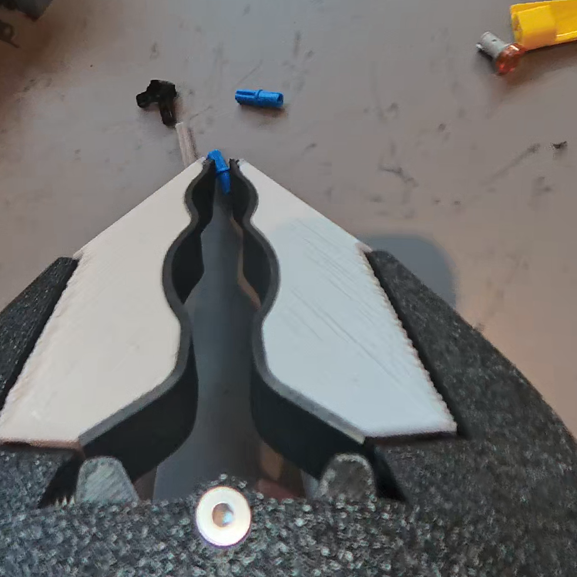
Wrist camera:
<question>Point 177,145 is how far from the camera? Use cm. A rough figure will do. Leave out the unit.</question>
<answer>16</answer>
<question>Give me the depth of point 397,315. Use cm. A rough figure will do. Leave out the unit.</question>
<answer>9</answer>
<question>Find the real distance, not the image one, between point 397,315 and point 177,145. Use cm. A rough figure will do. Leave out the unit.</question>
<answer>10</answer>
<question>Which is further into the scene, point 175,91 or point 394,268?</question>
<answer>point 175,91</answer>
